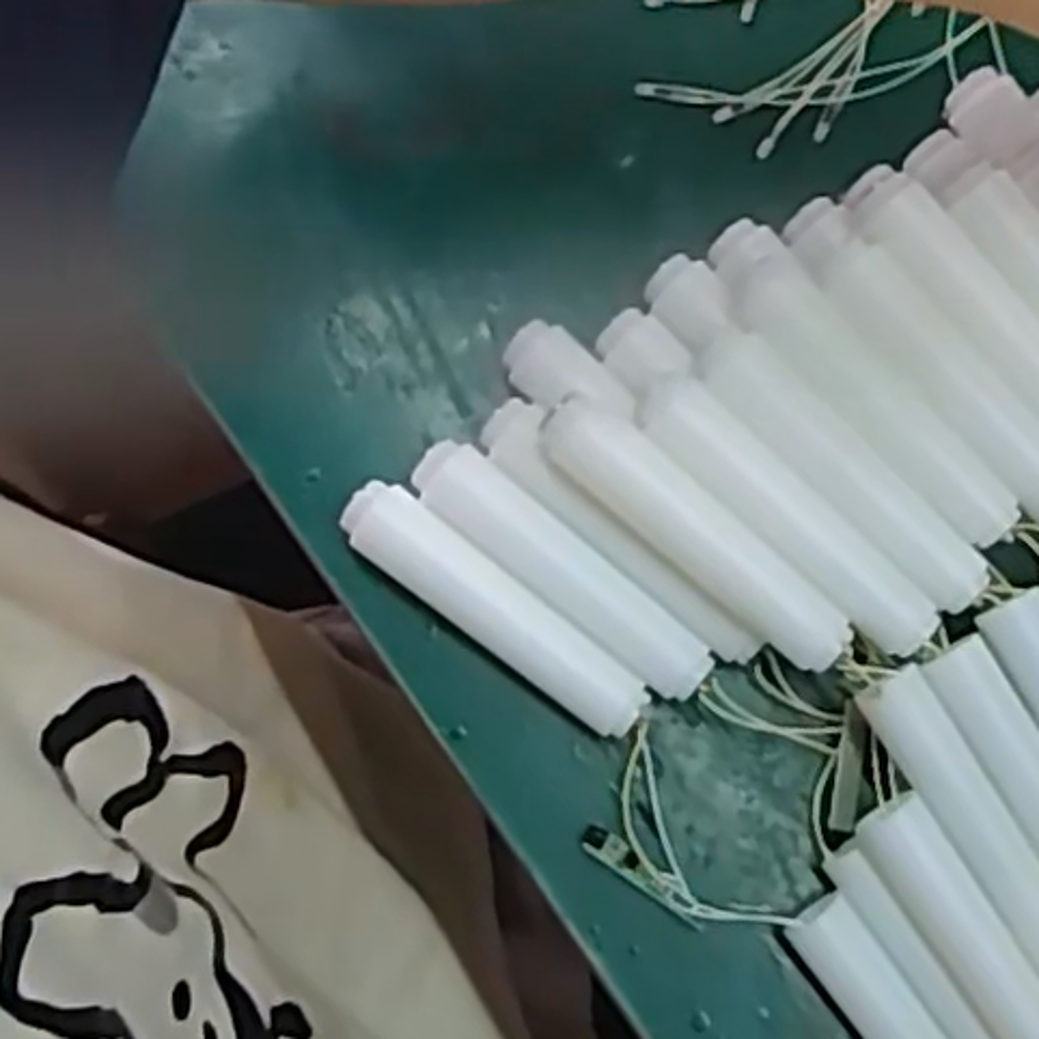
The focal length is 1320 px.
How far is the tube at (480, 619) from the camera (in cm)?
33.6
